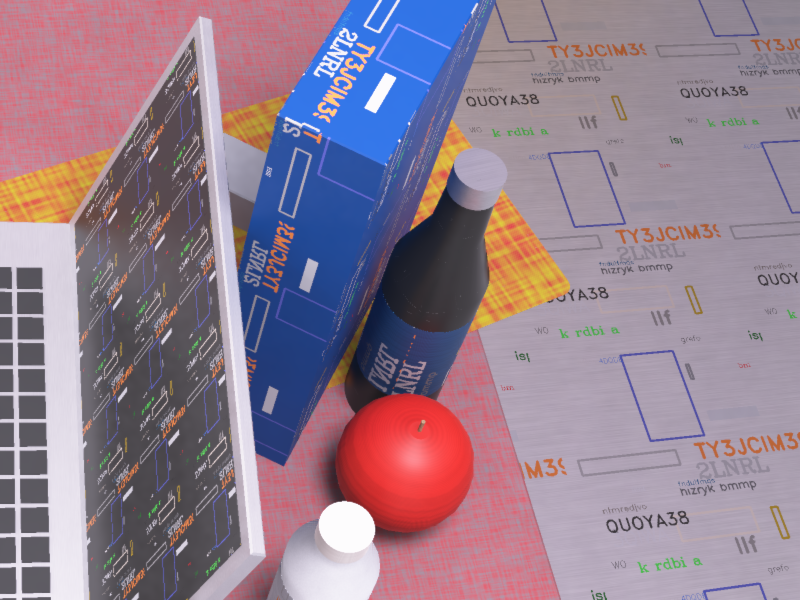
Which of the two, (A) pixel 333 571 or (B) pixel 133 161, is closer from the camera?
(A) pixel 333 571

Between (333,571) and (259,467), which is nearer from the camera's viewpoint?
(333,571)

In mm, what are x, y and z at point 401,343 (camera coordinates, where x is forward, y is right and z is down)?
(1046, 1, 26)

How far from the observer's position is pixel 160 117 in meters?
1.03

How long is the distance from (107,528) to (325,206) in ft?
0.77

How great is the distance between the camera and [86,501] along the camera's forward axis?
102.2cm

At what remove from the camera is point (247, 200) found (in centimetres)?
116.1

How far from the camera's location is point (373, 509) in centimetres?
103.8

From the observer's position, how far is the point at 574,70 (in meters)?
2.63

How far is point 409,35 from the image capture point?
90.5cm

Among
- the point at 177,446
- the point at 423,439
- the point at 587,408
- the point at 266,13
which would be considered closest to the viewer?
the point at 177,446

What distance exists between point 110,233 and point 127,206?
1.08 inches

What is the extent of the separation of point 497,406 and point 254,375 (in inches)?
7.69

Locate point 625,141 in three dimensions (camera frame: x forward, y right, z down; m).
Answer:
(2.571, 0.330, -0.232)

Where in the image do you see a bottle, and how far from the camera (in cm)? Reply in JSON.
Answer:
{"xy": [330, 558], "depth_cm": 92.5}

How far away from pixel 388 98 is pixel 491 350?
1441 millimetres

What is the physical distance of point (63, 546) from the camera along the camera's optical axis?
3.328 feet

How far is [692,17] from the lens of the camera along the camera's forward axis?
9.040ft
